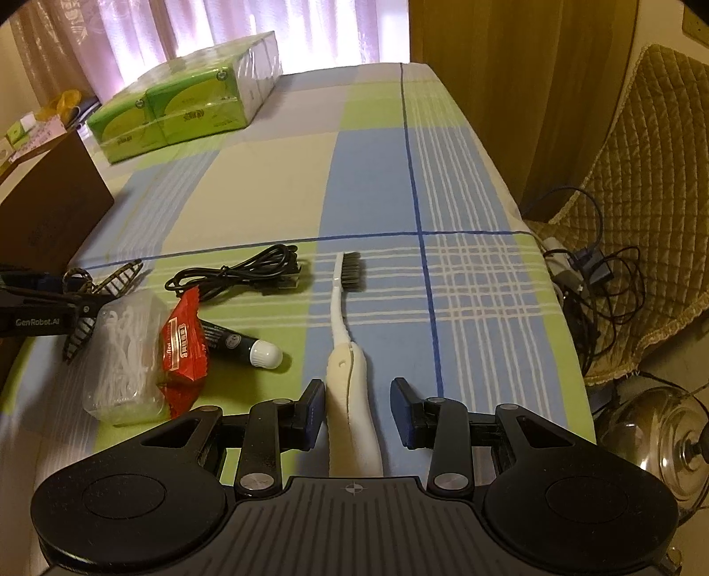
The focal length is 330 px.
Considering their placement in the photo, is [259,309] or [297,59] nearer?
[259,309]

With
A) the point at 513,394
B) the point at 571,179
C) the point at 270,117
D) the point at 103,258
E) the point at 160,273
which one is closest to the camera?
the point at 513,394

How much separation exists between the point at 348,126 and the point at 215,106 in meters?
0.174

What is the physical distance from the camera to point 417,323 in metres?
0.196

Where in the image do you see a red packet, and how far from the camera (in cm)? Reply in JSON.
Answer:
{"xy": [184, 350], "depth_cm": 14.9}

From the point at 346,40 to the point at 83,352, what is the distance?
55.78 inches

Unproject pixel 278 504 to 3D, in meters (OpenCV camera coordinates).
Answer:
(-0.013, 0.035, 0.050)

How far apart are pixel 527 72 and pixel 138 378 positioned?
2.468 ft

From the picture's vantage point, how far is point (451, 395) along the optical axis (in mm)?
169

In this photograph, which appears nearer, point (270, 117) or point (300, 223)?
point (300, 223)

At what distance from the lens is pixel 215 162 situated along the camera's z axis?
329 mm

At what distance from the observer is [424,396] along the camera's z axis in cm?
17.1

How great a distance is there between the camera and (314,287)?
21.8 cm

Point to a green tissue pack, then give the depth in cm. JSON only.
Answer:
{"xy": [186, 107], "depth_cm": 32.9}

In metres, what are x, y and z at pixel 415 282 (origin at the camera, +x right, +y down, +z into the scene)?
(0.039, -0.015, 0.213)

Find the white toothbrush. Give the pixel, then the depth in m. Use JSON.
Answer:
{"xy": [350, 368], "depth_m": 0.150}

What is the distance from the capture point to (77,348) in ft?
0.649

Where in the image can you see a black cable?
(248, 275)

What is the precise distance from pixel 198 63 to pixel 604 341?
2.694 ft

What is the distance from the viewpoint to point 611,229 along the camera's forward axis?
53.0 cm

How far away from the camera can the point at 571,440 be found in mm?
64

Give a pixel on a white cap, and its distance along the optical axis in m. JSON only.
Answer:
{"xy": [266, 355], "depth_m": 0.177}
